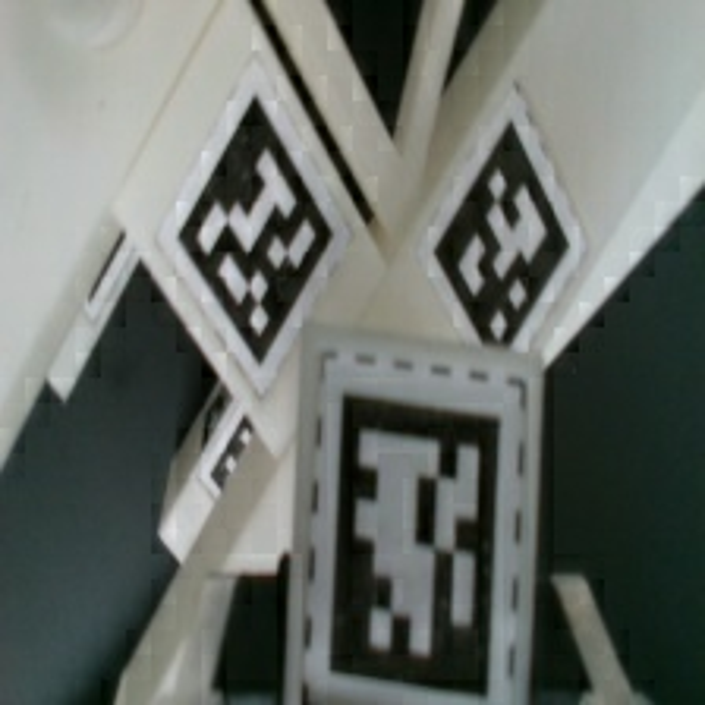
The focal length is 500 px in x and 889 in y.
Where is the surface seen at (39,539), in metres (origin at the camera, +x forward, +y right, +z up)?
(0.186, -0.118, -0.040)

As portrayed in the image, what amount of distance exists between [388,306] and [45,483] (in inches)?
5.94

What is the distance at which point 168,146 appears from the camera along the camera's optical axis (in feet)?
0.284

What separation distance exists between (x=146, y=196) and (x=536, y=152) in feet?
0.242

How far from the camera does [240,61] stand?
0.282 feet

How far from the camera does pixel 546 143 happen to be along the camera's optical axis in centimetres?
9.9

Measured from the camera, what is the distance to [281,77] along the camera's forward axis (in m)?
0.088

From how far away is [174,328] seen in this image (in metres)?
0.176

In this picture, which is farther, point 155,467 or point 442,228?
point 155,467

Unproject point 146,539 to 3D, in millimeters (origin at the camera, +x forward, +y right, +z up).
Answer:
(187, -79, -41)

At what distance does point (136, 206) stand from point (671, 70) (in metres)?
0.105

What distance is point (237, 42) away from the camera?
85 mm

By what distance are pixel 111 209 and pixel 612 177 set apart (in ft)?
0.316

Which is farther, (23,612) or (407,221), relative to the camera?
(23,612)

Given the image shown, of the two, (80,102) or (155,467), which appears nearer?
(80,102)

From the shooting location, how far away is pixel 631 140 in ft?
0.334

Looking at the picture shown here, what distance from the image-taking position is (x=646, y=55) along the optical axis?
0.328 ft

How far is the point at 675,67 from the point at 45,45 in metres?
0.117

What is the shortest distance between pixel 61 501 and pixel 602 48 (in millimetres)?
191

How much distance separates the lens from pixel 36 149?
0.273 feet

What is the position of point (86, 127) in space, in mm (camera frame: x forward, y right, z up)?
(84, -46, 21)
